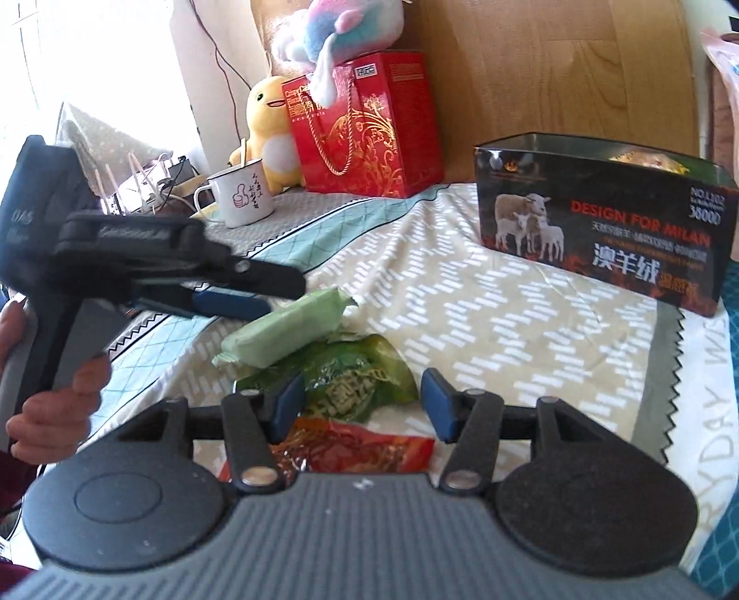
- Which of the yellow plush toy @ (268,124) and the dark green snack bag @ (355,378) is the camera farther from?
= yellow plush toy
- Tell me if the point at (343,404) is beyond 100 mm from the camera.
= Yes
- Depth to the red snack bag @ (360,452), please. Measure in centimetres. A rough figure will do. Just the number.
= 13
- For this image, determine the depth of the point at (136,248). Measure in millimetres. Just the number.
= 114
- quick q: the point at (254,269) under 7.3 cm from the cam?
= No
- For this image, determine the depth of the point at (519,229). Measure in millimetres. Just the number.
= 234
